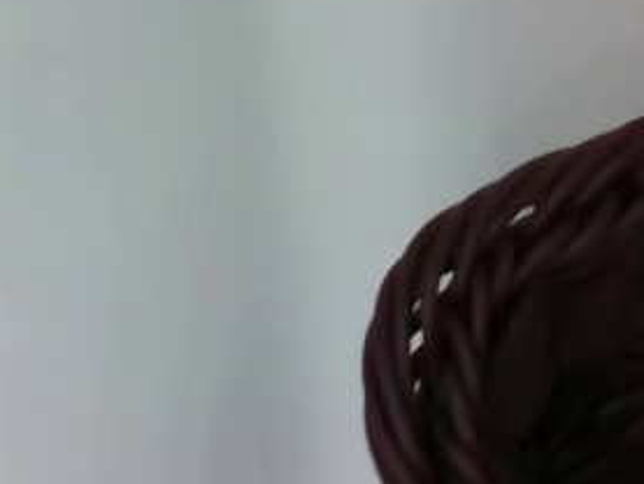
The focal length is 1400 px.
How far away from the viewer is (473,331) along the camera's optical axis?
21.5 cm

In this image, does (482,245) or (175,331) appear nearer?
(482,245)

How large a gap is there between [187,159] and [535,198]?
0.122 meters

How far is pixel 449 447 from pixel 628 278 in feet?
0.185

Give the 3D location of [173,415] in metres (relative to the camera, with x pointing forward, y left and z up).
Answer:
(0.312, 0.033, -0.038)

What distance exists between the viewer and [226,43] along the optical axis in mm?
324

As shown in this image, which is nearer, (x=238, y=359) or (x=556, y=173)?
(x=556, y=173)

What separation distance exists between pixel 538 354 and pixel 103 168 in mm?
114

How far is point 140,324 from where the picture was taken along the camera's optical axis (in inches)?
12.41

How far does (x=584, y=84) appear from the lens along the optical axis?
0.319 m

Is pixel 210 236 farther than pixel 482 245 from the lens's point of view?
Yes

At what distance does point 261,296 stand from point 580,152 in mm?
113

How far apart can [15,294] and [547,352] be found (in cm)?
12.2

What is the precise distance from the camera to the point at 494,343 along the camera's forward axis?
221 mm

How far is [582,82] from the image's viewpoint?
0.319 meters

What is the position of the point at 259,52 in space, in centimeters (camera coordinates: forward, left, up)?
(32.4, 1.4, 4.4)

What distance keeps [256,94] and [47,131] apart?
0.162 ft

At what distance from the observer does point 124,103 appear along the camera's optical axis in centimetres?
32.3

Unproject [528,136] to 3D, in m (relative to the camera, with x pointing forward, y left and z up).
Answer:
(0.318, -0.046, 0.024)

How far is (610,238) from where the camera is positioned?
21.8 centimetres

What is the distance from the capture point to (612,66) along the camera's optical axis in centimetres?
32.0
